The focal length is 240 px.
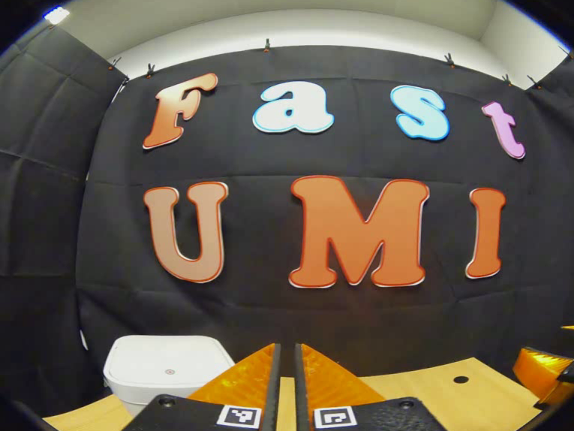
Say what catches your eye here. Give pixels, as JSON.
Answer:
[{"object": "lidded garbage bin", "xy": [167, 369]}]

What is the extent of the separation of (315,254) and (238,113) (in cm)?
60.8

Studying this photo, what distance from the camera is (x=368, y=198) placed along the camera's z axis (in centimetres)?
62.2

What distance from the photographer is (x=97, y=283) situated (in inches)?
27.14

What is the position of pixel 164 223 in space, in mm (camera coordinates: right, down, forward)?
(-378, 23, 674)

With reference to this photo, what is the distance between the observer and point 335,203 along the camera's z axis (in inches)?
24.23

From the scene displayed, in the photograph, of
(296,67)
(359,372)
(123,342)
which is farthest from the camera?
(296,67)

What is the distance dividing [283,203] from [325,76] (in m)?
0.615

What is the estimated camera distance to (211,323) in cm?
64.2

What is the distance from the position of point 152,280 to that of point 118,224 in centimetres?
26.9

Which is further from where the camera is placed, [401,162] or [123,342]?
[401,162]

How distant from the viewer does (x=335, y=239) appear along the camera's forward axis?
611 millimetres

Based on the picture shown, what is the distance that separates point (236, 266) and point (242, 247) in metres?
0.065

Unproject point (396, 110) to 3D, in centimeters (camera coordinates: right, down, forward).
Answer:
(36.2, -40.3, 66.9)

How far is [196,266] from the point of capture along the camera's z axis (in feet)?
2.144

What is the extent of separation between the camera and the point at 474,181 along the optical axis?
59.0 cm

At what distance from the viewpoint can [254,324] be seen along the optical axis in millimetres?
627

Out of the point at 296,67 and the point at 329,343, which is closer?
the point at 329,343
